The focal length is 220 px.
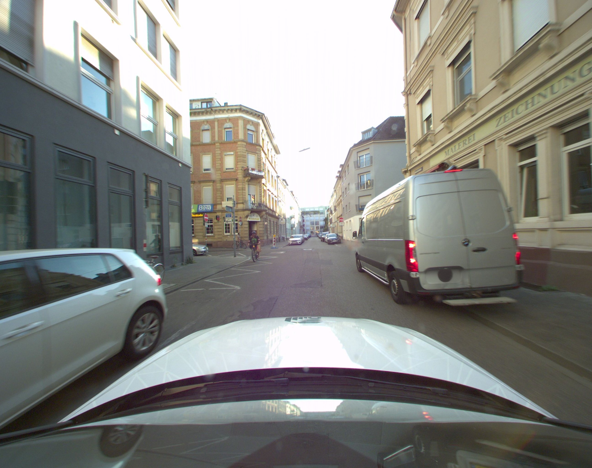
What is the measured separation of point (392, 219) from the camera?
4.84 meters

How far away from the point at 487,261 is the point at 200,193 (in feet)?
92.1

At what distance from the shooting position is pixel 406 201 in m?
4.16

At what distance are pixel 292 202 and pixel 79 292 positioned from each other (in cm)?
6934

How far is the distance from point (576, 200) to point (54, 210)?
12480 millimetres

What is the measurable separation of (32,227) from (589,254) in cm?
1192

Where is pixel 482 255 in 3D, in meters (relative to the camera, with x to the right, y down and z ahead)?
(3.19, 0.39, 3.88)

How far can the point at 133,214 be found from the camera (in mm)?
8103

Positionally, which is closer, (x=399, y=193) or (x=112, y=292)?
(x=112, y=292)

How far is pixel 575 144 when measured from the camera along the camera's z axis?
4.73 metres

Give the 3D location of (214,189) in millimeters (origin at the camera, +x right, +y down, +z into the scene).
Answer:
(-10354, -5187, 26858)

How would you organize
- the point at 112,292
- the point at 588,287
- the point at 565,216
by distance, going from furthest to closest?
the point at 565,216 → the point at 588,287 → the point at 112,292

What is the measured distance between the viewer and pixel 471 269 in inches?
154

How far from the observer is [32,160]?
5.27m

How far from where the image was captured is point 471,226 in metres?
3.94

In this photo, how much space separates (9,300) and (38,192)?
5.12m

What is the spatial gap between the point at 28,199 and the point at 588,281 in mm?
12297

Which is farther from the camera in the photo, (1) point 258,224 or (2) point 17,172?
(1) point 258,224

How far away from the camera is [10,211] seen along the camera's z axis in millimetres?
5293

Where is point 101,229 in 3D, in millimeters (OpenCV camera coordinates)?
(-6104, -99, 6809)

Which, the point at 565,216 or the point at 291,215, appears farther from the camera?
the point at 291,215

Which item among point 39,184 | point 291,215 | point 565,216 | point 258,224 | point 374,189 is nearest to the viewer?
point 565,216

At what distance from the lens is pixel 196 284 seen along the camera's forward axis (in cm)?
712
